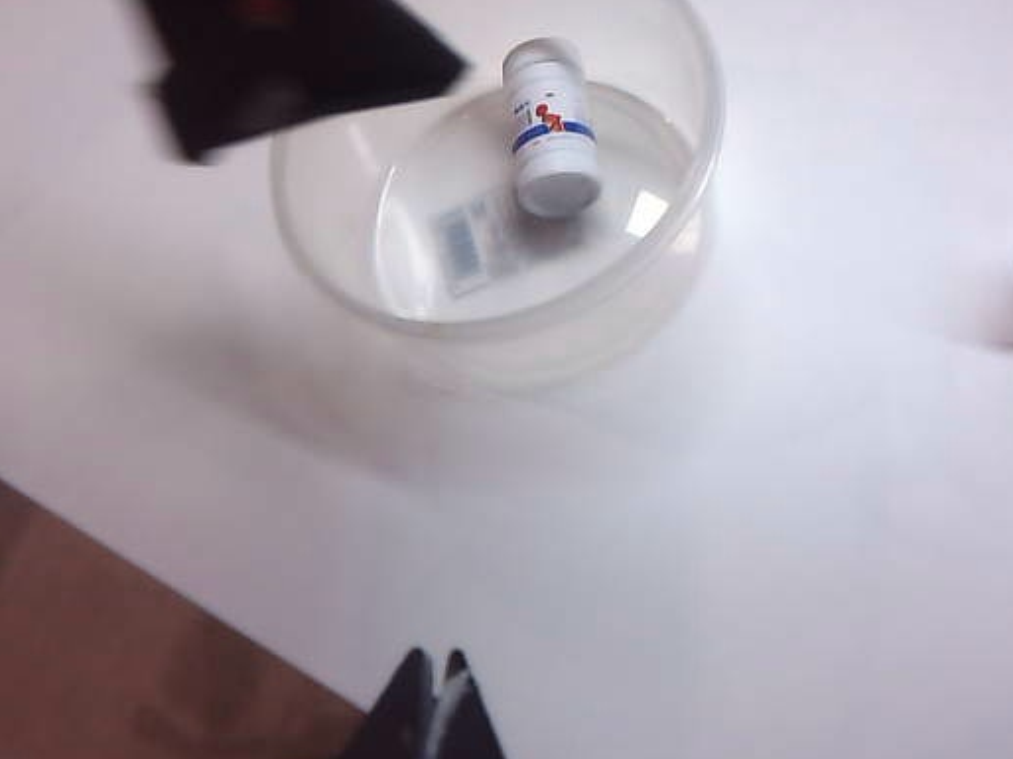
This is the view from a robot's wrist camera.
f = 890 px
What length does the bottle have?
2.8 inches

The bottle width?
1.1 inches

